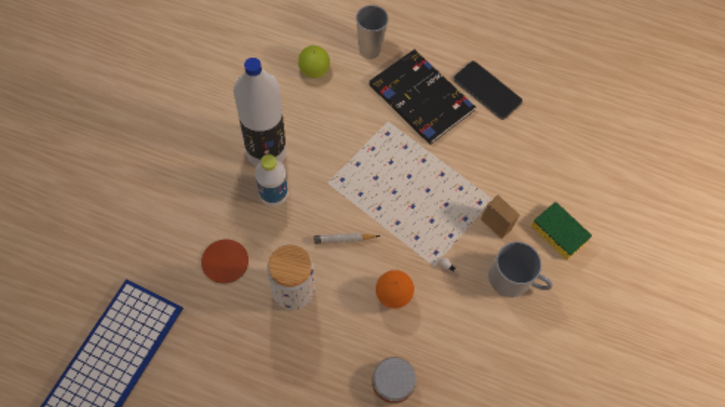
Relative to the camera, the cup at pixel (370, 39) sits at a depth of 1.64 m.
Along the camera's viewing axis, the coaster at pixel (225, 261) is 1.48 m out.
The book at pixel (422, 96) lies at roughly 1.66 m from the camera.
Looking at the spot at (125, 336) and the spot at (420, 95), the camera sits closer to the spot at (125, 336).
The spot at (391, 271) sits 1.42 m from the camera.
